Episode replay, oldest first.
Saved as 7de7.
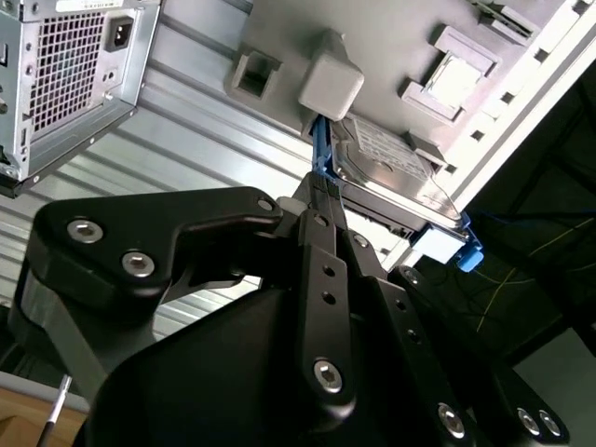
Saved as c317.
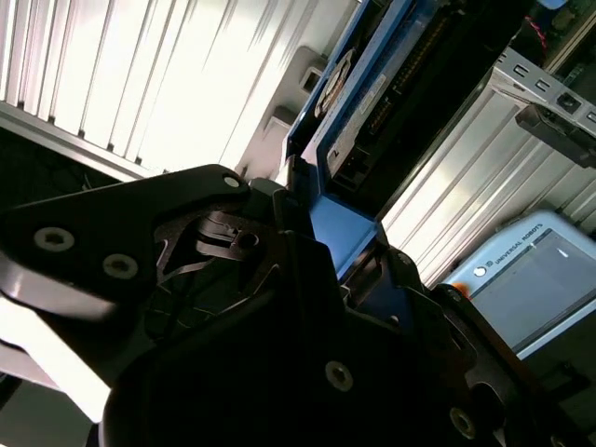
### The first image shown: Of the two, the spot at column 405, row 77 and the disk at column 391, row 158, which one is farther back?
The spot at column 405, row 77

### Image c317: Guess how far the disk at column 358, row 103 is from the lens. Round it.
0.14 m

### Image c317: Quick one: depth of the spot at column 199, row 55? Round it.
0.44 m

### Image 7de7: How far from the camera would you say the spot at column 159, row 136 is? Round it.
0.37 m

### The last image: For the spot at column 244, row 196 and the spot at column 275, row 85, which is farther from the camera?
The spot at column 275, row 85

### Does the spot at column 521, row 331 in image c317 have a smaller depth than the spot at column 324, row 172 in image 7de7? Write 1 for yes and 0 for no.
0

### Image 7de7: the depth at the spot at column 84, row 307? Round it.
0.07 m

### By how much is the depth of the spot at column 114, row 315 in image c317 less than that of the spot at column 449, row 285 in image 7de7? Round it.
1.44 m

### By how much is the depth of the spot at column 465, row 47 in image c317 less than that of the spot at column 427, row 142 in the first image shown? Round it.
0.23 m

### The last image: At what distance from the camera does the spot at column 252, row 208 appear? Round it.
0.11 m

